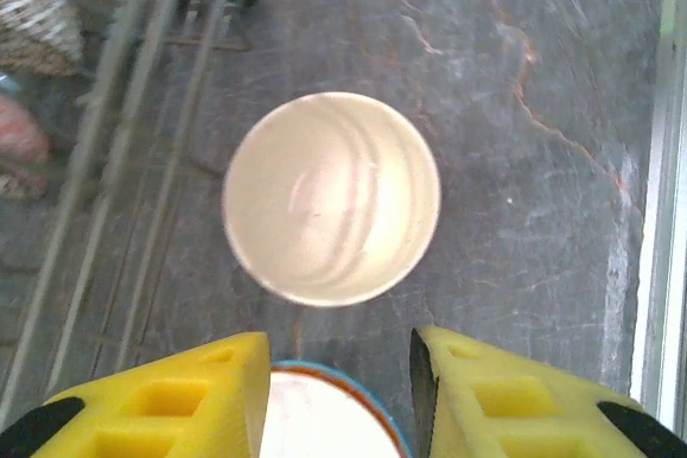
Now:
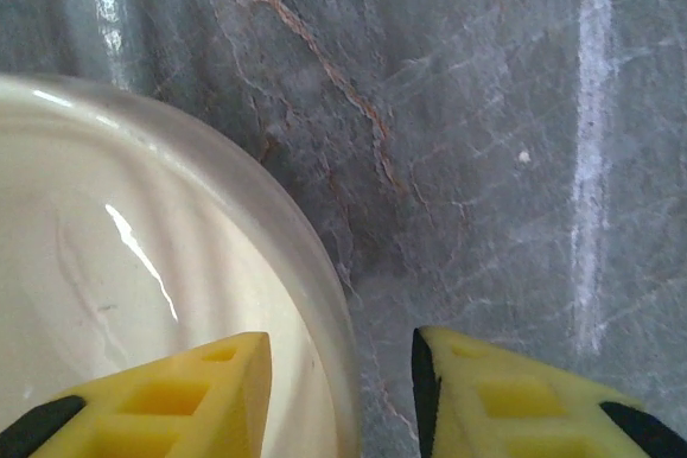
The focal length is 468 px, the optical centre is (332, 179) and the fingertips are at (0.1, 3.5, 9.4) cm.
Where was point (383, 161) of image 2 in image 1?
[451, 188]
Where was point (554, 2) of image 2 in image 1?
[530, 146]
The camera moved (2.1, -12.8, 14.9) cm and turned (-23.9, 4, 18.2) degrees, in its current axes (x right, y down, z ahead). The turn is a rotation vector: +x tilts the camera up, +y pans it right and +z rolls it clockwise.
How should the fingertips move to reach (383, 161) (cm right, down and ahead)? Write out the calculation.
Match in image 1: (451, 188)
Lens distortion: small
Corrected for the turn = (451, 188) rotated by (23.9, -4, -18.2) degrees = (391, -50)
Disparity in y = -50 - 161 = -211 px
Pixels from centre = -50 - 179 = -229 px
Depth = (focal length * move down - pixels from centre * move ahead) / disparity = (468 * (-12.8) - (-229) * 14.9) / (-211) = (-5990.4 - (-3412.1)) / (-211) = -2578.3 / (-211) = 12.2 cm
Right of the camera = (x - centre x) * depth / focal length = (383 - 332) * 12.2 / 468 = 1.3 cm
Down from the camera = (y - centre y) * depth / focal length = (161 - 179) * 12.2 / 468 = -0.5 cm
Offset = (right, down, depth) - fingertips = (1.3, -0.5, 12.2) - (0.1, 3.5, 9.4) = (1.2, -4.0, 2.8) cm
Would closing now pinch that exact spot? no
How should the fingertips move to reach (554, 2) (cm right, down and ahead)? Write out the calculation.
Match in image 1: (530, 146)
Lens distortion: small
Corrected for the turn = (530, 146) rotated by (23.9, -4, -18.2) degrees = (464, -129)
Disparity in y = -129 - 2 = -131 px
Pixels from centre = -129 - 179 = -308 px
Depth = (focal length * move down - pixels from centre * move ahead) / disparity = (468 * (-12.8) - (-308) * 14.9) / (-131) = (-5990.4 - (-4589.2)) / (-131) = -1401.2 / (-131) = 10.7 cm
Right of the camera = (x - centre x) * depth / focal length = (554 - 332) * 10.7 / 468 = 5.1 cm
Down from the camera = (y - centre y) * depth / focal length = (2 - 179) * 10.7 / 468 = -4.0 cm
Offset = (right, down, depth) - fingertips = (5.1, -4.0, 10.7) - (0.1, 3.5, 9.4) = (5.0, -7.5, 1.3) cm
Would closing now pinch that exact spot? no
